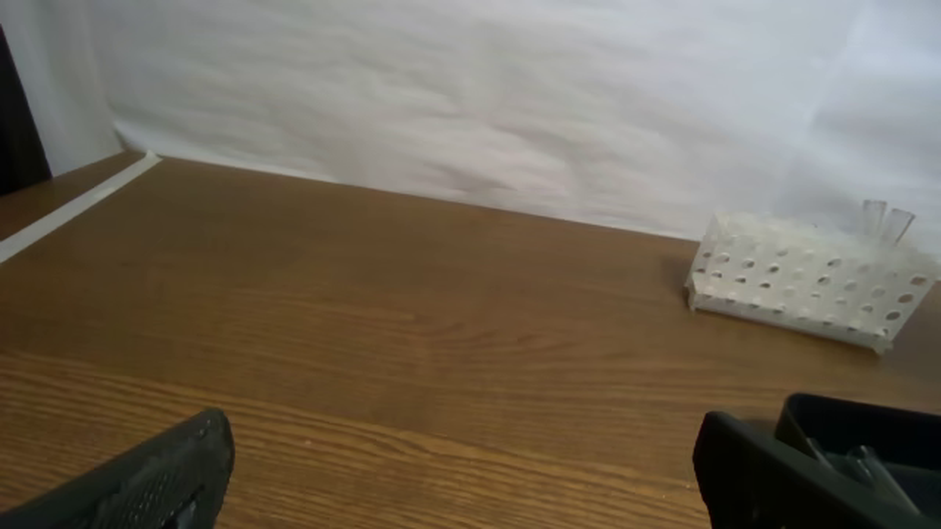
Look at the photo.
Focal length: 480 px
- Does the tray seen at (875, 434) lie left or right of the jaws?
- Going by the photo, right.
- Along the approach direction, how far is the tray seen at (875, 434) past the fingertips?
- Approximately 0.171 meters.
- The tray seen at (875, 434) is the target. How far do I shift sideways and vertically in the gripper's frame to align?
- It's 0.274 meters to the right and 0.169 meters down in the gripper's frame.
